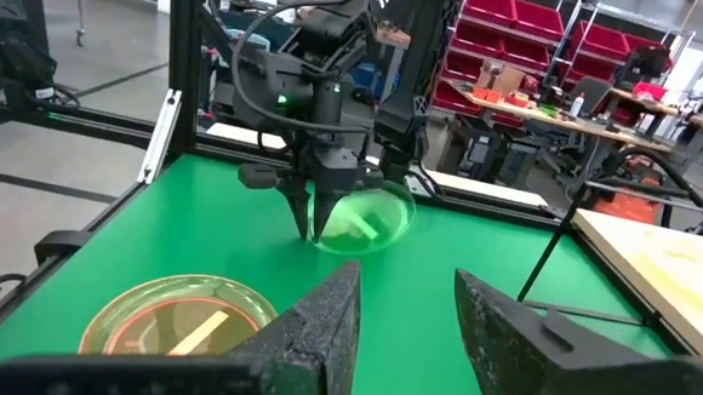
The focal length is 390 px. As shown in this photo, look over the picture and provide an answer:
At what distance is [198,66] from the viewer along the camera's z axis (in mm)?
582

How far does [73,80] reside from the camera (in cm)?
291.6

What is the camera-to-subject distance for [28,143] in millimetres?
2179

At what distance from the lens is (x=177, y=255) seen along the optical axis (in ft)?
1.387

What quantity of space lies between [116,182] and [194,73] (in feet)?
5.692

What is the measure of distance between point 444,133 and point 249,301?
11.181ft

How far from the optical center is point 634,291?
557mm

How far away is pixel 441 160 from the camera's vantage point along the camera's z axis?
313.4cm

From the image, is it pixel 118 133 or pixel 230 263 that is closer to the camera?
pixel 230 263

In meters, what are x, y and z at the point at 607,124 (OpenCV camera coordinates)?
(2.078, -0.595, 3.101)

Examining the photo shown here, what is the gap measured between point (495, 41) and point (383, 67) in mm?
1291

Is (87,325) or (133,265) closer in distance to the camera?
(87,325)

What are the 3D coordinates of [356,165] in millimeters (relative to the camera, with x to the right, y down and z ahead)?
(7, -39, 478)

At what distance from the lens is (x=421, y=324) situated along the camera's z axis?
41.7cm

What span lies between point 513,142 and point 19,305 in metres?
2.938

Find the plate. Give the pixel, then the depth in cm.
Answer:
(365, 217), 54.5 cm

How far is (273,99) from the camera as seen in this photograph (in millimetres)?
390

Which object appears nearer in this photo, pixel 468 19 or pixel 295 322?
pixel 295 322
